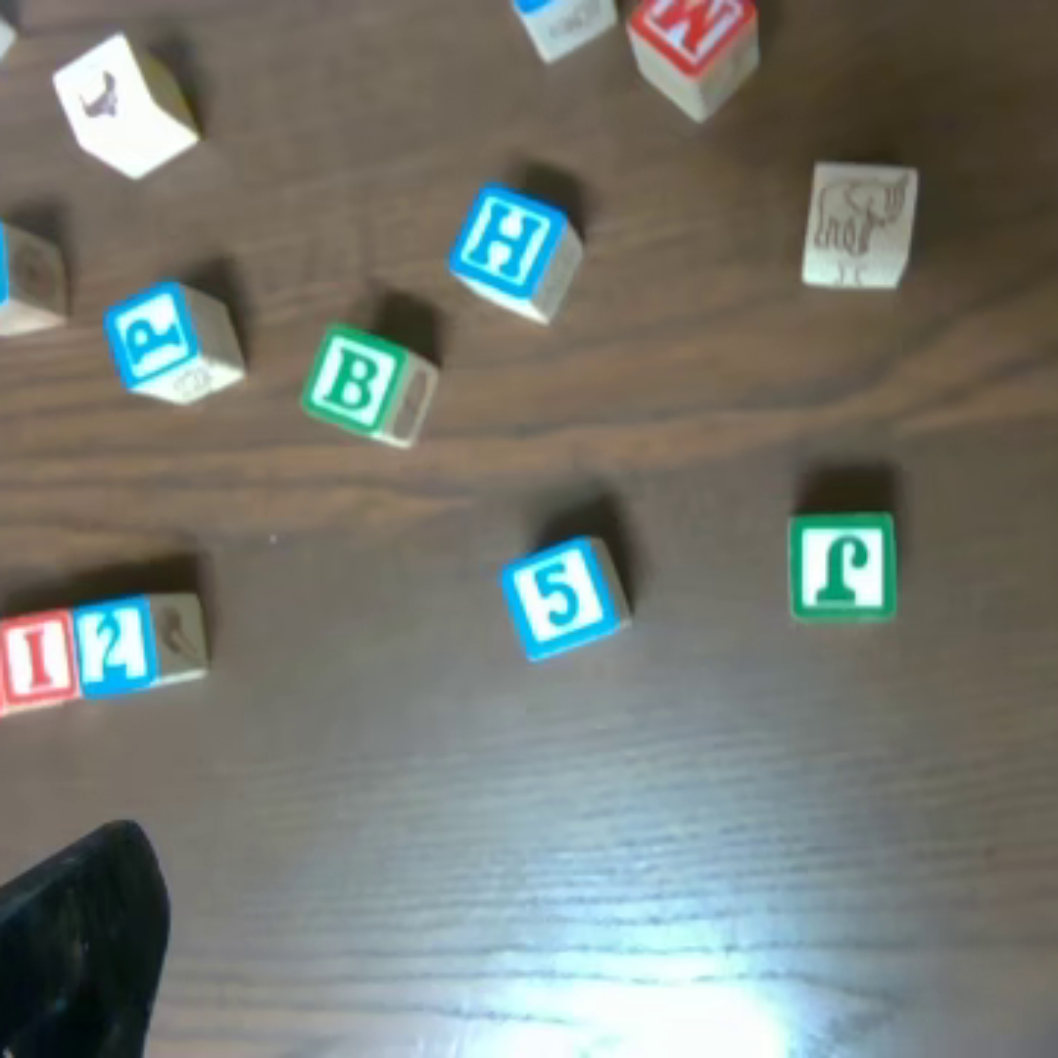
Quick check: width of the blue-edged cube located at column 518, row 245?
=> 0.037 m
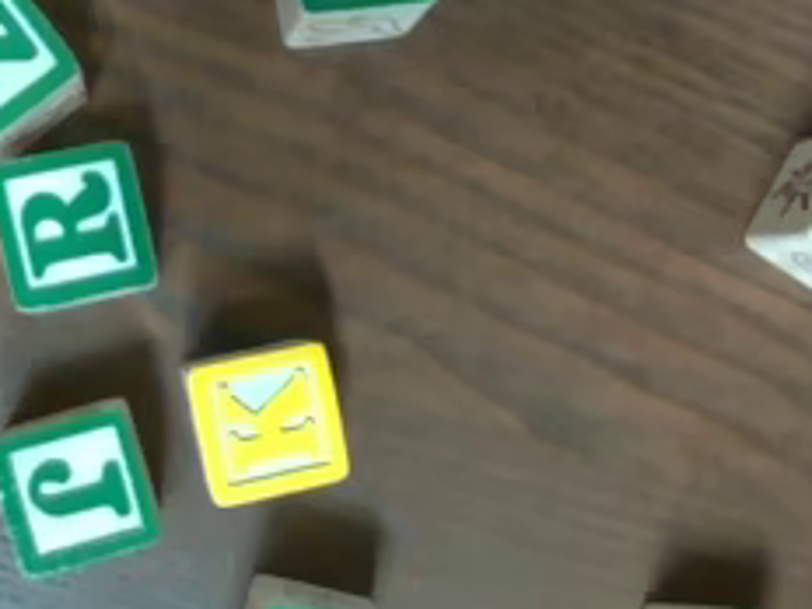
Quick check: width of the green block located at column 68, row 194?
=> 0.029 m
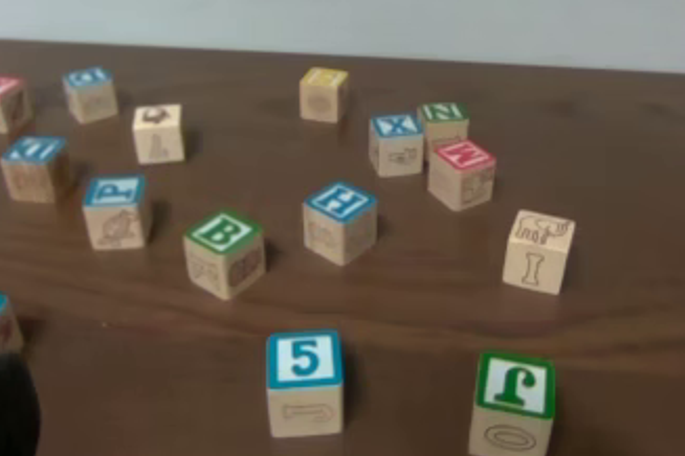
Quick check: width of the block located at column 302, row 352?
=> 0.029 m
